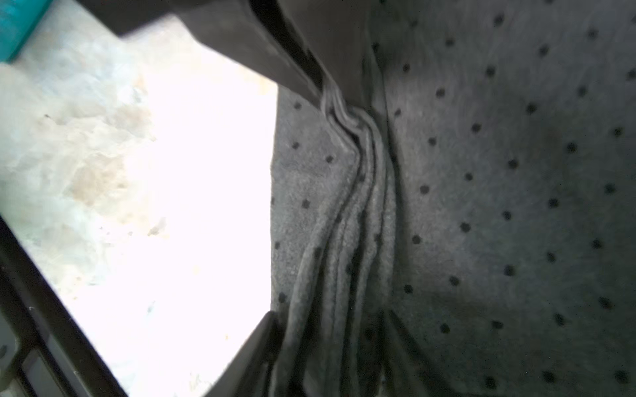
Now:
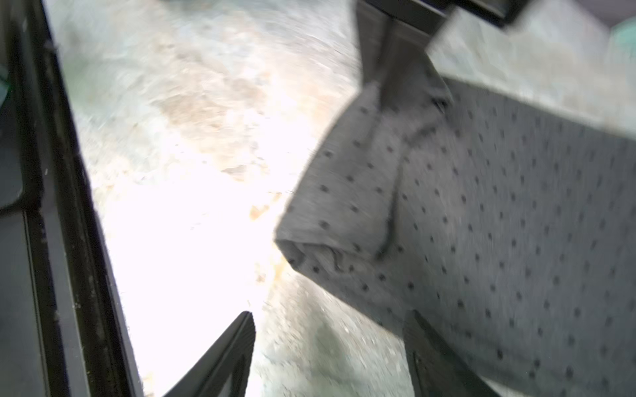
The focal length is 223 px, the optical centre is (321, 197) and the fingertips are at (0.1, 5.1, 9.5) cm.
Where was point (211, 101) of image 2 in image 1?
[105, 156]
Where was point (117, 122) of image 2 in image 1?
[50, 231]
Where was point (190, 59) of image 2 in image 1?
[68, 118]
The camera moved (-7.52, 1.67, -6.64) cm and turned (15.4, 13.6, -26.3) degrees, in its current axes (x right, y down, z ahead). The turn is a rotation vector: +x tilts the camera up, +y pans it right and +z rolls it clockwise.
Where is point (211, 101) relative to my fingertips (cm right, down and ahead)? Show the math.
In image 1: (105, 156)
Lens distortion: small
With the camera's turn undone = (105, 156) rotated by (-15.4, -13.6, 26.3) degrees = (40, 88)
Parallax in x = 40 - 211 = -171 px
Pixels from centre = 40 - 321 = -281 px
Depth = (focal length * move right - pixels from centre * move ahead) / parallax = (223 * (-7.52) - (-281) * (-6.64)) / (-171) = (-1676.96 - 1865.84) / (-171) = -3542.8 / (-171) = 20.7 cm
Right of the camera: about -10.3 cm
Down from the camera: about -8.4 cm
From the fingertips = (right, down, depth) - fingertips = (-10.3, -8.4, 20.7) - (0.1, 5.1, 9.5) = (-10.4, -13.5, 11.2) cm
Would the fingertips close on that exact spot? no
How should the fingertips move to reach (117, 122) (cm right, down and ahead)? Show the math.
In image 1: (50, 231)
Lens distortion: small
With the camera's turn undone = (50, 231) rotated by (-15.4, -13.6, 26.3) degrees = (-132, 122)
Parallax in x = -132 - 117 = -249 px
Pixels from centre = -132 - 321 = -453 px
Depth = (focal length * move right - pixels from centre * move ahead) / parallax = (223 * (-7.52) - (-453) * (-6.64)) / (-249) = (-1676.96 - 3007.92) / (-249) = -4684.88 / (-249) = 18.8 cm
Right of the camera: about -17.2 cm
Down from the camera: about -5.9 cm
From the fingertips = (right, down, depth) - fingertips = (-17.2, -5.9, 18.8) - (0.1, 5.1, 9.5) = (-17.3, -11.0, 9.3) cm
Would the fingertips close on that exact spot? no
